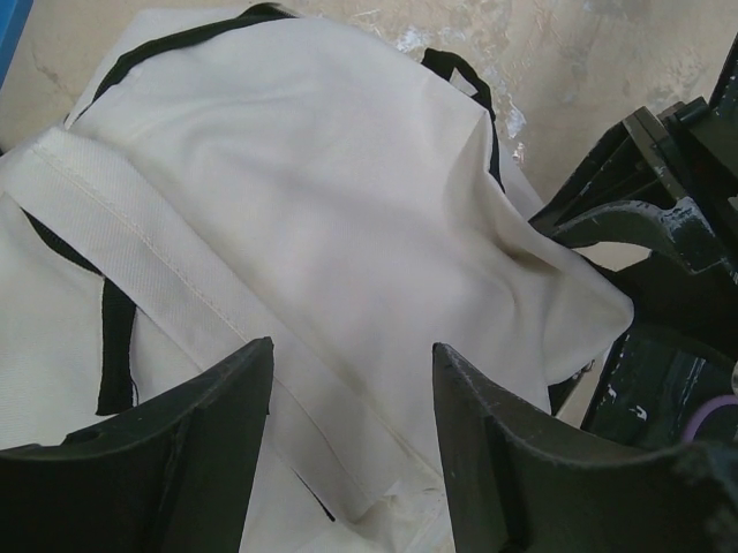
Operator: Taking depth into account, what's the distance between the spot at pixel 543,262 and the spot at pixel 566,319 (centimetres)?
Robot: 3.0 cm
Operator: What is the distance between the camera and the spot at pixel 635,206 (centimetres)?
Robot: 14.7 cm
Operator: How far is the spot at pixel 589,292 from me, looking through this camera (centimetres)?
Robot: 21.2 cm
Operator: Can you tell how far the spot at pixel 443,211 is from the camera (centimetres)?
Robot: 22.0 cm
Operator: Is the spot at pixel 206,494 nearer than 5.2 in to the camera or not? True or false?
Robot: true
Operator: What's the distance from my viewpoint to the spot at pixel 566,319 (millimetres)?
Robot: 214 mm
